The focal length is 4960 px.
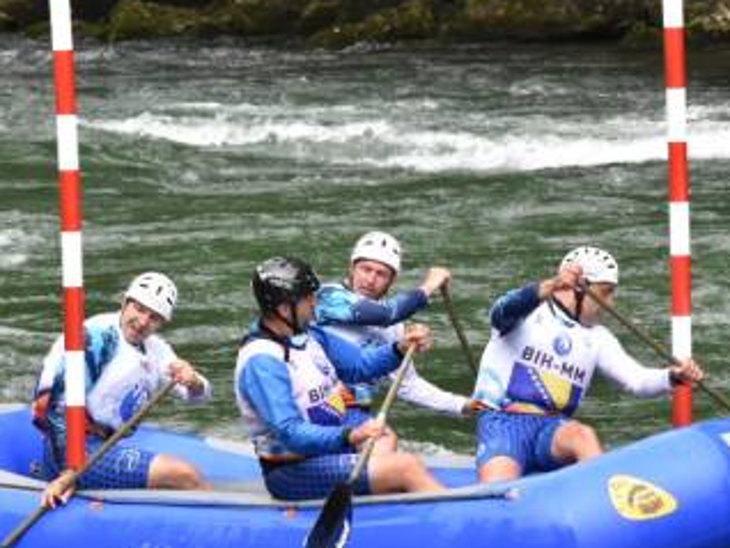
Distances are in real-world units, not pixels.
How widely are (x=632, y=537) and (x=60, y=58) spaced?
2108 mm

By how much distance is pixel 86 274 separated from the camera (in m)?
25.1

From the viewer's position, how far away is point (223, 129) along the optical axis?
3381 cm

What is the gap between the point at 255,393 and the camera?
46.9 feet

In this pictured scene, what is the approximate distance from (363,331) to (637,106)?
18.2 metres

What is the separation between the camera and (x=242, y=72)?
39.2 meters

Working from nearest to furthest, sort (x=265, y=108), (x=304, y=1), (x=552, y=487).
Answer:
(x=552, y=487), (x=265, y=108), (x=304, y=1)

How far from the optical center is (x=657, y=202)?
90.2ft

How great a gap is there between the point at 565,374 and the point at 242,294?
8.51 m

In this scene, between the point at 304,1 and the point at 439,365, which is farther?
the point at 304,1

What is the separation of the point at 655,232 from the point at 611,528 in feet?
40.0

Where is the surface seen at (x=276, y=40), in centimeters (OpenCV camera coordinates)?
(-77, -203, 4302)

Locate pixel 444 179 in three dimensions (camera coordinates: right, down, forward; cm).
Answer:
(47, -56, 2954)

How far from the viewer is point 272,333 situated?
14364 mm

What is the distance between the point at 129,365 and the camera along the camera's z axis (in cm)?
1521

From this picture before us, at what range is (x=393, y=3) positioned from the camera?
4241 centimetres

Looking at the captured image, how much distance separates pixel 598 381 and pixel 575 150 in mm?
10054

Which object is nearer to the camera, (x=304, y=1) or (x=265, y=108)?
(x=265, y=108)

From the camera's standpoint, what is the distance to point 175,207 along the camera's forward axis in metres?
28.8

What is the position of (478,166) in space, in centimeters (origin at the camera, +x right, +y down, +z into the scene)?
(70, -66, 3042)

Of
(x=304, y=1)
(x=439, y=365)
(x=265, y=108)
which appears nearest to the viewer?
(x=439, y=365)

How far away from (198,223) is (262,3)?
1593 centimetres
